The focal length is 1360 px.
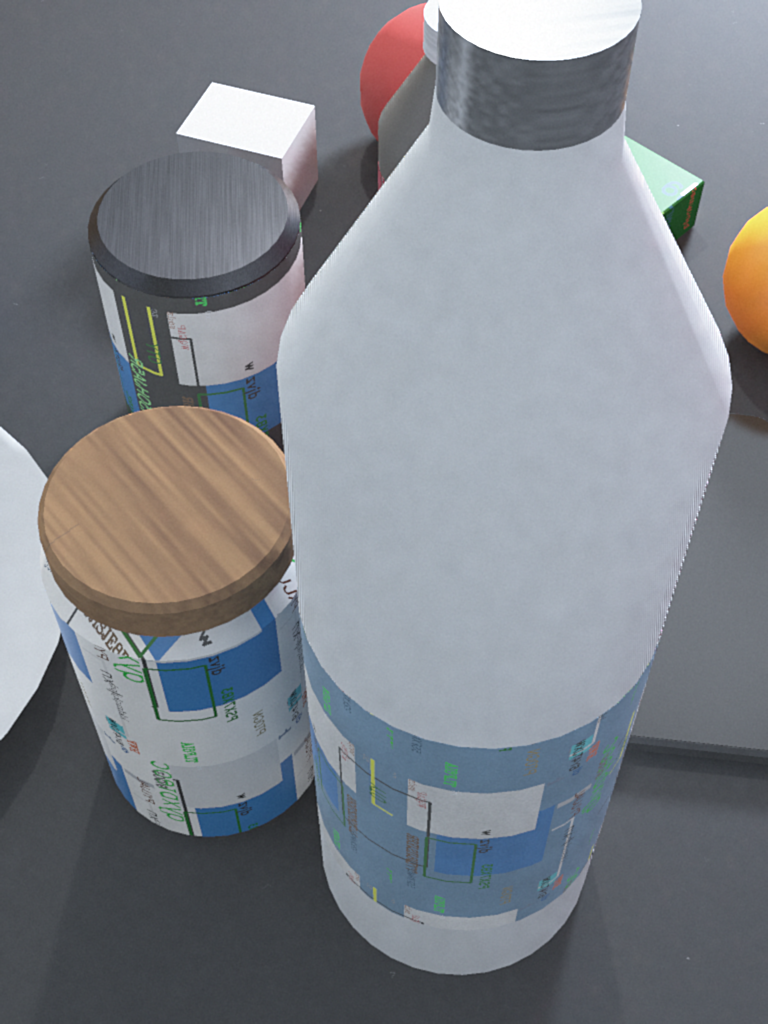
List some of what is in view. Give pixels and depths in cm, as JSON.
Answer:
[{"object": "bottle", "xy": [493, 487], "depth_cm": 23.4}, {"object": "can", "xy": [199, 283], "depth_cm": 45.3}]

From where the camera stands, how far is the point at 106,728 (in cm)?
40.7

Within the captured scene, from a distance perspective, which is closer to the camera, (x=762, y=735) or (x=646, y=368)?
(x=646, y=368)

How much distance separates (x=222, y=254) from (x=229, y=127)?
17.1 cm

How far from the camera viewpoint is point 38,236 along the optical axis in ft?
2.06

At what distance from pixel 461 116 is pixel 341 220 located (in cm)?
43.4

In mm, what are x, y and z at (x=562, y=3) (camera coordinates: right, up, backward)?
(26, 75, -201)

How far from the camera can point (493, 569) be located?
0.24 metres

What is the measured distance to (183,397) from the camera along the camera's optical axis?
49.5cm

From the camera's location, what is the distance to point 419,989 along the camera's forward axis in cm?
42.3

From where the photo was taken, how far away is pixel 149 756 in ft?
1.32

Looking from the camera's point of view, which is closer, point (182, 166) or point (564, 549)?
point (564, 549)

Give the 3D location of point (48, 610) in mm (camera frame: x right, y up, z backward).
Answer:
(-118, -35, -480)

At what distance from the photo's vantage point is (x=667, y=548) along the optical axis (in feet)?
0.86

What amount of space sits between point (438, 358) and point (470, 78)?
0.05m

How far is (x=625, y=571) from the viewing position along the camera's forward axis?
0.26m

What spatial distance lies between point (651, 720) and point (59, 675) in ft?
0.69

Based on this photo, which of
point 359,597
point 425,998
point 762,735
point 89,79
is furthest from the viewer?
point 89,79
